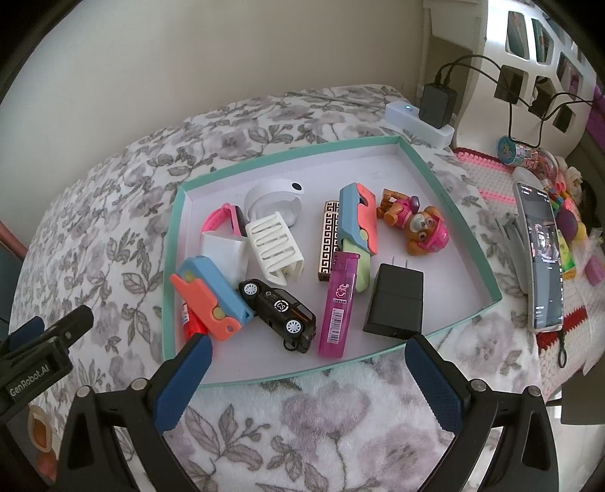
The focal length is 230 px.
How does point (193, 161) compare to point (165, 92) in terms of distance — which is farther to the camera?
point (165, 92)

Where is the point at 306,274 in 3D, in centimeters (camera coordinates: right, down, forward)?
(-0.1, 0.7, 20.8)

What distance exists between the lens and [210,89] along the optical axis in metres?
0.394

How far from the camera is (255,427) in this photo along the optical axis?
0.507 feet

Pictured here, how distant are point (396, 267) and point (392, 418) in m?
0.122

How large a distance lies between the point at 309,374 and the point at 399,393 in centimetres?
7.5

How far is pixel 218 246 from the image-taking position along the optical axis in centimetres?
17.9

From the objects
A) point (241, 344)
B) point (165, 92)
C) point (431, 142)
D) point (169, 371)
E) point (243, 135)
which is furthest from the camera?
point (165, 92)

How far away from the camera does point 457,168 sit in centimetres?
26.0

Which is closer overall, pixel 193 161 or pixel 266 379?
pixel 266 379

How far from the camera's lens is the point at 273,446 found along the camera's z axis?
14.6cm

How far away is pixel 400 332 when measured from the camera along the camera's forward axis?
0.513ft

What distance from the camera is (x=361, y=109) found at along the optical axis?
34.3cm

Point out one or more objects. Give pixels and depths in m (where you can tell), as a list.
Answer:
- phone [542, 257]
- white slotted holder [274, 246]: 0.170 m
- white power strip [419, 121]: 0.274 m
- pink band [221, 219]
- teal-rimmed white tray [372, 166]: 0.265 m
- black charger [395, 299]: 0.161 m

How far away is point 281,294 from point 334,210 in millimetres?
96

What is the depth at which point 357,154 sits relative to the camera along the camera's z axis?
0.881ft

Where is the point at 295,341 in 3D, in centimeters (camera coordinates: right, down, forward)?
(-0.8, 5.3, 15.9)

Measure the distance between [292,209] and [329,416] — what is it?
0.616 ft
